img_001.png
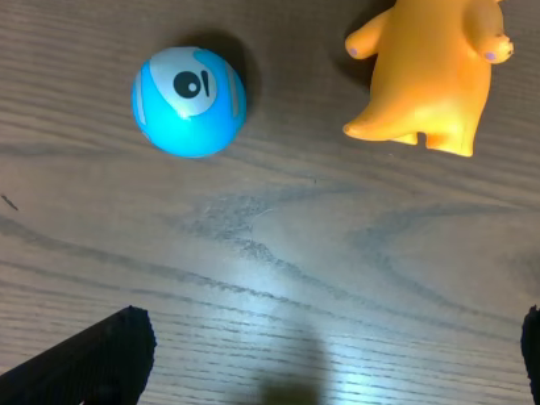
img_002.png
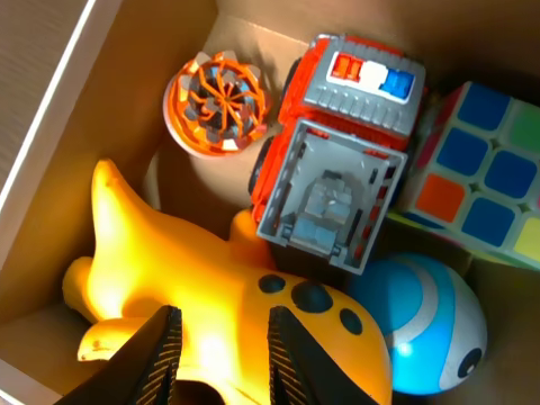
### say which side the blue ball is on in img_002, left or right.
right

